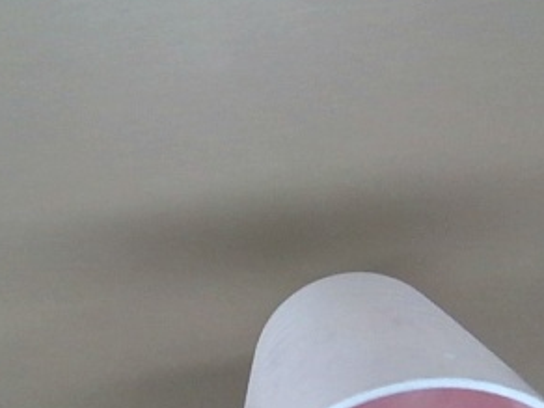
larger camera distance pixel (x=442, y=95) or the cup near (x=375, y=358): pixel (x=442, y=95)
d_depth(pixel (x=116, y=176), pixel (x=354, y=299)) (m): 0.096
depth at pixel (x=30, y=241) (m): 0.288
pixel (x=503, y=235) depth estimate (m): 0.289
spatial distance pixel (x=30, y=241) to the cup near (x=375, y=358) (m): 0.187
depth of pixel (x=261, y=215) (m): 0.287
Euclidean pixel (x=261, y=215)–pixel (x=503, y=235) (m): 0.098
